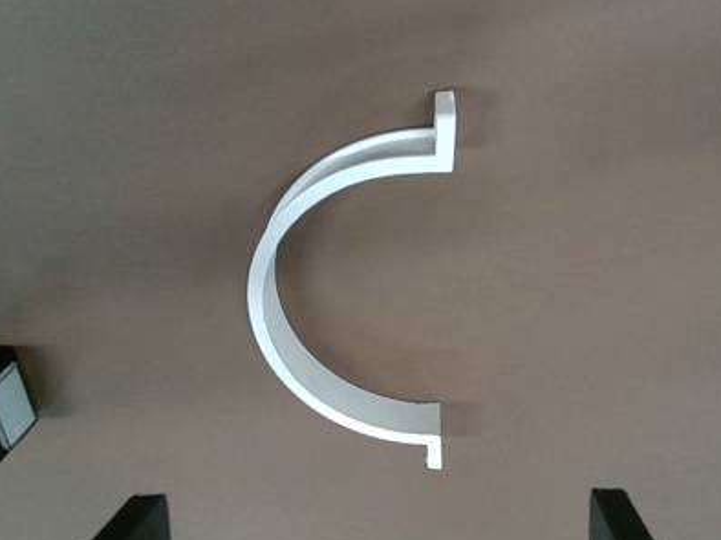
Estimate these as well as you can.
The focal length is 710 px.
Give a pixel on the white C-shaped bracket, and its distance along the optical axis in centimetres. (288,348), 35.2 centimeters
